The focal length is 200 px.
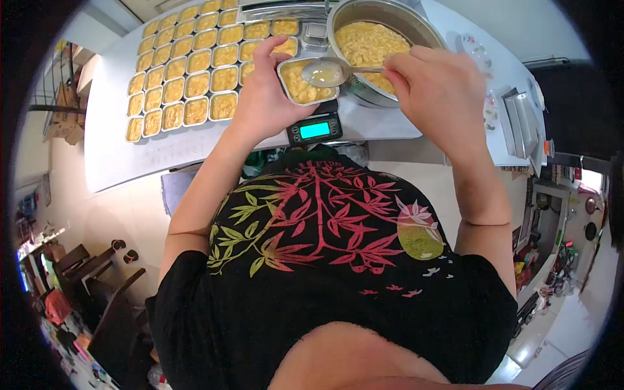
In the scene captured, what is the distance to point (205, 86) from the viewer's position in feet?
1.244

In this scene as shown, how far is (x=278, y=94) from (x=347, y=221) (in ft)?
0.517

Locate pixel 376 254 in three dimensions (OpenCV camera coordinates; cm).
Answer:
(5.0, 4.6, 16.8)

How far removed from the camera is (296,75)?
22.9 centimetres

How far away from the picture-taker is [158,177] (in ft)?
3.387

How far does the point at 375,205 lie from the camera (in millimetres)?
195

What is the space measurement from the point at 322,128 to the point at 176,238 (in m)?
0.379

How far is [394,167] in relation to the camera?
1.200 m

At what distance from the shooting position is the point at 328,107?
43.5 cm

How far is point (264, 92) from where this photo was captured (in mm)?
189

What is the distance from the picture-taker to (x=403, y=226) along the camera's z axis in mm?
184

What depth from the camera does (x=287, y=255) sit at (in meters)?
0.161

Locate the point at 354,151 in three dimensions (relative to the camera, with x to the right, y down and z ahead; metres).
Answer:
(0.183, -0.262, 1.006)

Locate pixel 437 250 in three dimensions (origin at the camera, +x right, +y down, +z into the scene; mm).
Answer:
(119, 49, 173)
